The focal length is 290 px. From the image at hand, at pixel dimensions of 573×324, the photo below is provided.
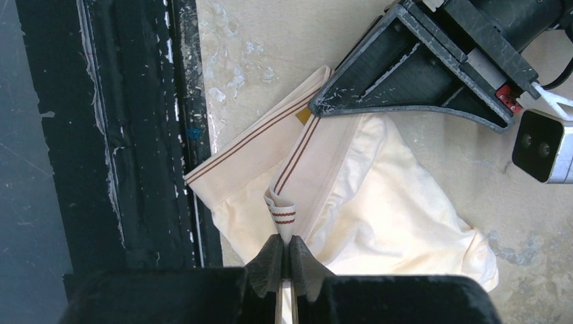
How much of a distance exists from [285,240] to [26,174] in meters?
0.252

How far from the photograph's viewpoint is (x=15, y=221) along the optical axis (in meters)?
0.255

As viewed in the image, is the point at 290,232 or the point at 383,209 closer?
the point at 290,232

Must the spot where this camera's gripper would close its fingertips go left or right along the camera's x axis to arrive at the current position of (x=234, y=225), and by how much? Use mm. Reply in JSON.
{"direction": "left", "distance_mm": 49}

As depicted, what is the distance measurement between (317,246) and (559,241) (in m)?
0.229

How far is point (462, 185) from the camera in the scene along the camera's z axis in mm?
256

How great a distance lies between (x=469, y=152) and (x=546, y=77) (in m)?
0.082

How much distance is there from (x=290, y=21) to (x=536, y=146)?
7.69 inches

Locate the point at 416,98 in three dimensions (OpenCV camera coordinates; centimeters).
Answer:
(7.9, -4.2, 18.5)

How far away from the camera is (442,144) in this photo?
24.9 centimetres

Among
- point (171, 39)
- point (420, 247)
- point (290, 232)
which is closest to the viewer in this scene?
point (290, 232)

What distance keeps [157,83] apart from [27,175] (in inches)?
5.45

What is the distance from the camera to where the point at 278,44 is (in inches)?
9.07

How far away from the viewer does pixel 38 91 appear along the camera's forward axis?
23.0 centimetres

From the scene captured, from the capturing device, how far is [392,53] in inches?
6.93

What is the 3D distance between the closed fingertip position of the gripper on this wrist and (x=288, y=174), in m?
0.066

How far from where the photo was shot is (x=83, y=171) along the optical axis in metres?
0.245

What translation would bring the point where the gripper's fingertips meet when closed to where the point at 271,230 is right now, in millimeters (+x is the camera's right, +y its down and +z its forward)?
(-16, 23, 119)

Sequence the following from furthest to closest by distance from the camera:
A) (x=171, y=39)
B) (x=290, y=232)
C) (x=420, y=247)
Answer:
(x=420, y=247), (x=171, y=39), (x=290, y=232)

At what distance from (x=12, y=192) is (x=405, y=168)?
1.098 feet

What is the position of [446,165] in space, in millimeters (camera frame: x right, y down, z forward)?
(134, 0, 252)

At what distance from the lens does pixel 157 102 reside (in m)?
0.237

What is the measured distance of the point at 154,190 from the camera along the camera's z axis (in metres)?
0.253

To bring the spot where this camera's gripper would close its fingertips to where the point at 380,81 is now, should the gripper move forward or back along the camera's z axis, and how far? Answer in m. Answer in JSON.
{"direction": "forward", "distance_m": 0.036}

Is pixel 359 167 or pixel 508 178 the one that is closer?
pixel 359 167

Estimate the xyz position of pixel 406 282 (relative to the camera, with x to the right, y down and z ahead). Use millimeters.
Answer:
(13, 13, 33)
